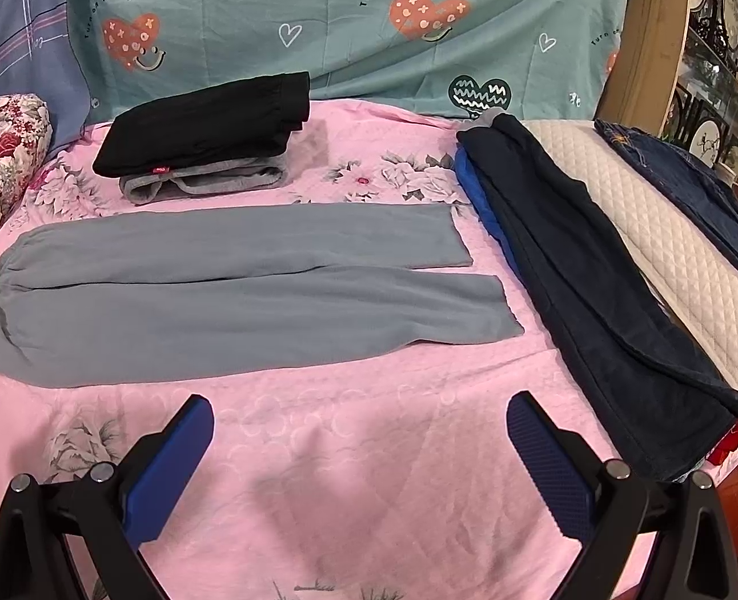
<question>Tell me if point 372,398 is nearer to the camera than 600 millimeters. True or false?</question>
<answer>True</answer>
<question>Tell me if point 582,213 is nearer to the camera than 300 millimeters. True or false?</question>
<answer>False</answer>
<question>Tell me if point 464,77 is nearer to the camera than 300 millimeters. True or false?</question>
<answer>False</answer>
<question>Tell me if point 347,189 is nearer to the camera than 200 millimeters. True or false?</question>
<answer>False</answer>
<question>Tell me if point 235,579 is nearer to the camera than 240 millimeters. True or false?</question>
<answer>True</answer>
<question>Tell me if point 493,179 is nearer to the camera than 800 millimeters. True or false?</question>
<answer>True</answer>
